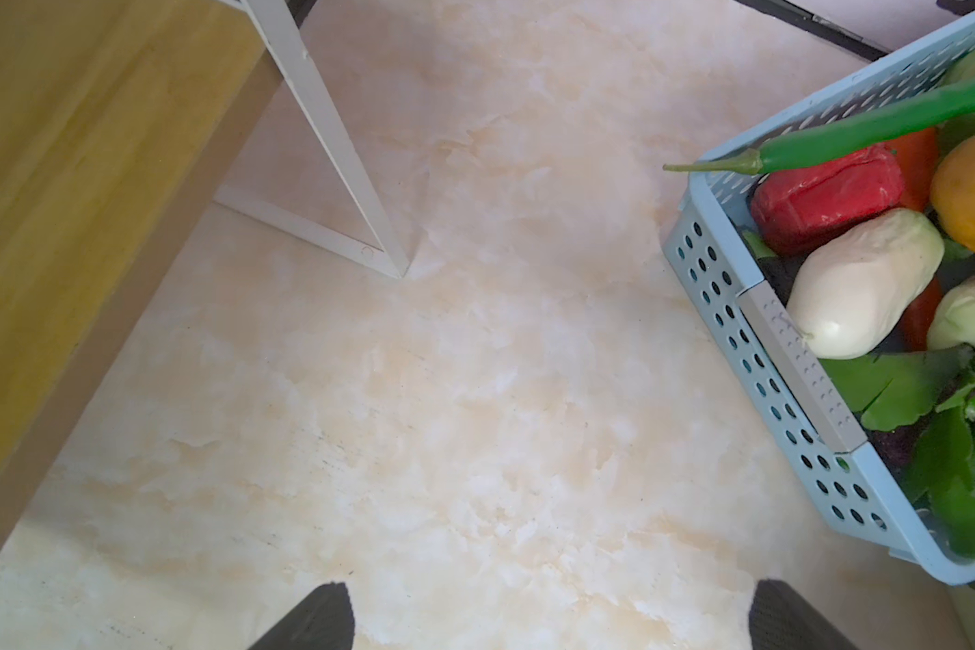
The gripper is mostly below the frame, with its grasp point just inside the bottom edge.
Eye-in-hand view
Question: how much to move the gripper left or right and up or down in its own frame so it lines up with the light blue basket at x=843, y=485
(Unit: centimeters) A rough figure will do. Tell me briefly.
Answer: It's 15 cm right and 8 cm down.

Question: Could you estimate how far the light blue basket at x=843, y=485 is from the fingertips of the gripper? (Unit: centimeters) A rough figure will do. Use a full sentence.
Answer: The Euclidean distance from the gripper fingertips to the light blue basket is 21 cm.

